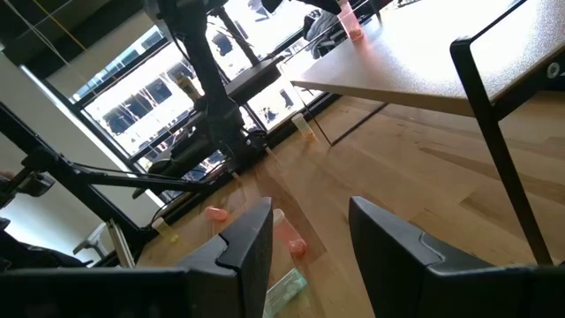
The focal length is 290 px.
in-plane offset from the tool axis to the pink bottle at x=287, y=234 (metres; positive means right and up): [-0.013, -0.186]
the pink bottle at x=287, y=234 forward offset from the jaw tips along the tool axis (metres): 0.249
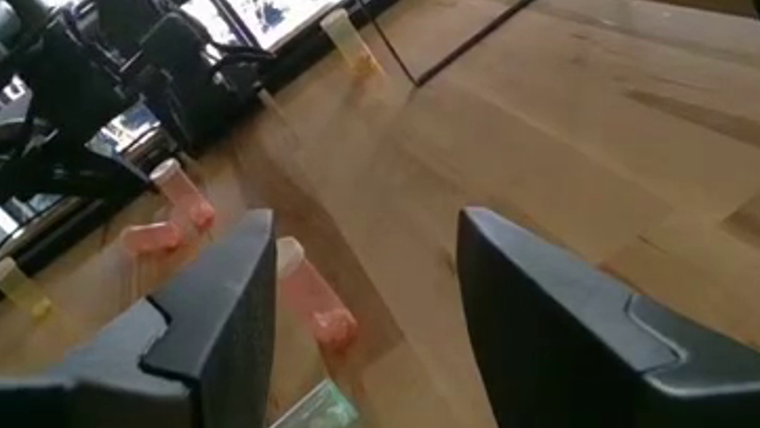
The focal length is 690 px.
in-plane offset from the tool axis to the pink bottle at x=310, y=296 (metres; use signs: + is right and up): [-0.013, -0.187]
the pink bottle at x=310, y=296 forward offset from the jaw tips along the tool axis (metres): 0.252
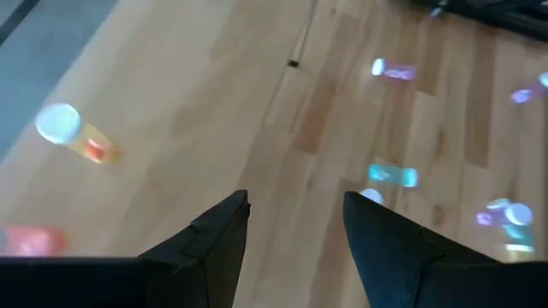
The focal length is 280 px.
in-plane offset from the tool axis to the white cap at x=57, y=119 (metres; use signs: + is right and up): [-0.158, 0.015]
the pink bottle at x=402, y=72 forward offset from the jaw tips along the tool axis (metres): 0.396
